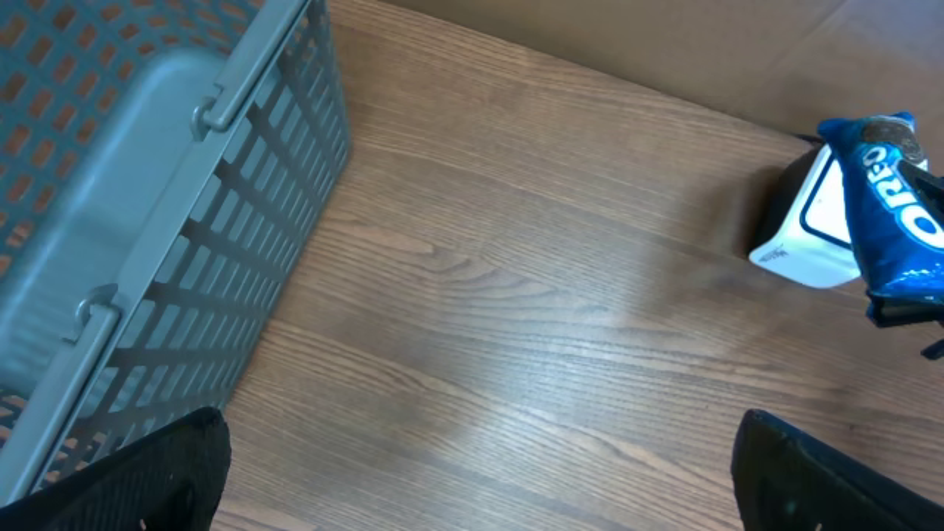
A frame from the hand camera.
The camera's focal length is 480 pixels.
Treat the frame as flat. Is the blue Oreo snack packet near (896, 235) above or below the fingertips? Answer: above
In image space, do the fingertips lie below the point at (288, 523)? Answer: no
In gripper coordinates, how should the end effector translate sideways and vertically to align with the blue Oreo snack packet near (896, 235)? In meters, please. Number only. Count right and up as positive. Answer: 0.251, -0.035
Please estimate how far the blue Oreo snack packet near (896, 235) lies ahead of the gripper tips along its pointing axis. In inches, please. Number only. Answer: 7.6
